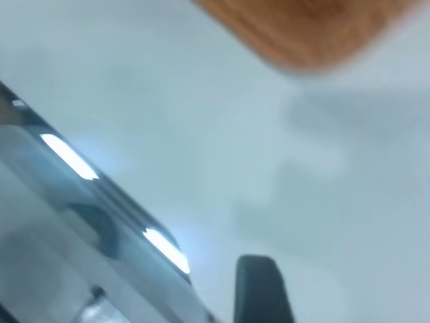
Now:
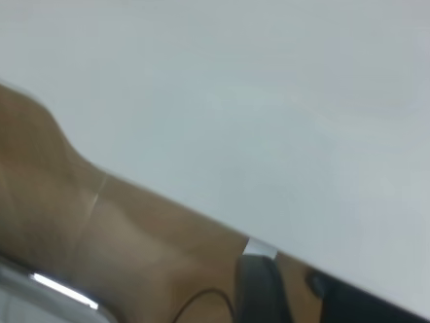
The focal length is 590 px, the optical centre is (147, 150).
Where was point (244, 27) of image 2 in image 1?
[406, 240]
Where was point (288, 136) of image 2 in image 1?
out of view
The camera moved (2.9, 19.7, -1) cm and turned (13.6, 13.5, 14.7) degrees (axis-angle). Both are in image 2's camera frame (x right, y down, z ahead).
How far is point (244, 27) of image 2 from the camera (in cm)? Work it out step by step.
Same point in image 1: (406, 240)
Lens distortion: small
Corrected for the turn = (406, 240) rotated by (-13.6, -13.5, -14.7) degrees = (294, 326)
Disparity in y = 326 - 27 = 299 px
Pixels from centre = 326 - 150 = 176 px
Depth = (focal length · move down - pixels from centre · move ahead) / disparity = (590 · 19.7 - 176 · (-1)) / 299 = (11623 - (-176)) / 299 = 11799 / 299 = 39.5 cm
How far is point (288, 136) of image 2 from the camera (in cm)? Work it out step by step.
Same point in image 1: out of view, so can't triangulate
Depth ≈ 38.5 cm
